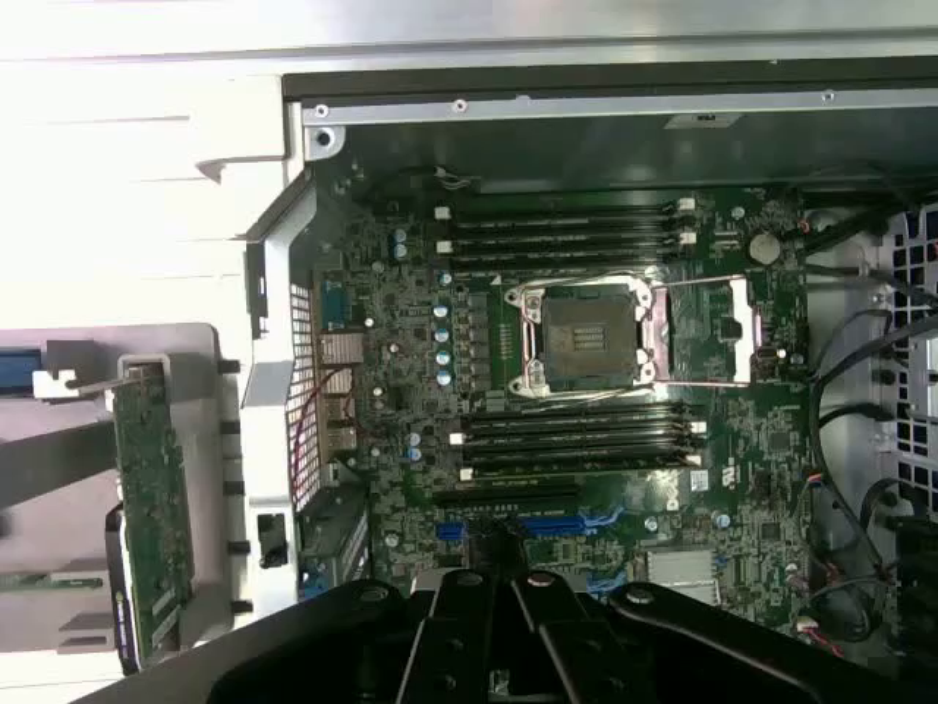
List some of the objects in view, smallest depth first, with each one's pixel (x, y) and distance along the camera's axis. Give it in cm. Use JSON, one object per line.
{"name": "black cable", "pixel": [927, 324], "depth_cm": 30.0}
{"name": "green motherboard", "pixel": [150, 553], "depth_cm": 30.9}
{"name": "black cable", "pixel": [380, 184], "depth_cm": 31.2}
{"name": "black cable", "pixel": [924, 297], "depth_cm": 34.7}
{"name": "black cable", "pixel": [899, 194], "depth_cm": 35.8}
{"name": "black cable", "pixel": [875, 493], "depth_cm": 35.8}
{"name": "green motherboard", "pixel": [622, 379], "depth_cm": 36.1}
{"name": "black cable", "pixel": [822, 561], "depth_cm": 36.8}
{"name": "black cable", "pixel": [831, 624], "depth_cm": 36.9}
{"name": "black cable", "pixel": [828, 238], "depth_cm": 37.5}
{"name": "black cable", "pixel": [877, 412], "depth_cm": 38.3}

